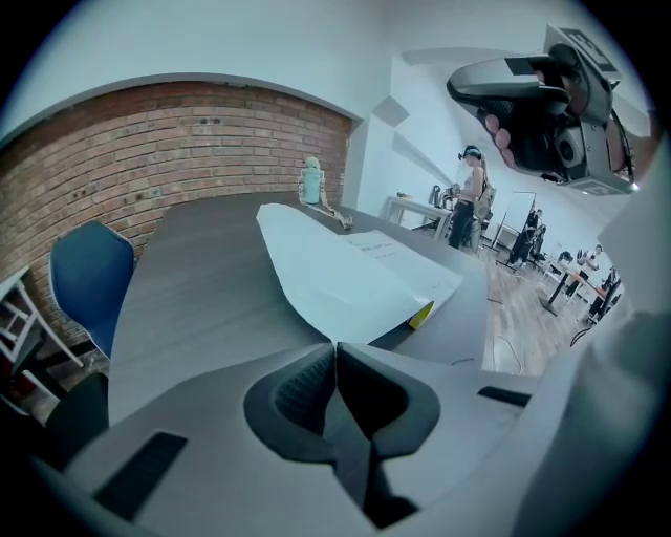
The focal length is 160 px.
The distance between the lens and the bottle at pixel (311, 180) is 78 centimeters.
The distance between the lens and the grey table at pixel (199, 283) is 22 centimeters.
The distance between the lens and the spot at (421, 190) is 311 centimeters.
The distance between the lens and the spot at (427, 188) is 328 centimeters.
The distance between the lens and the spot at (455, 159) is 353 centimeters.
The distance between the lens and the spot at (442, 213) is 183 centimeters.
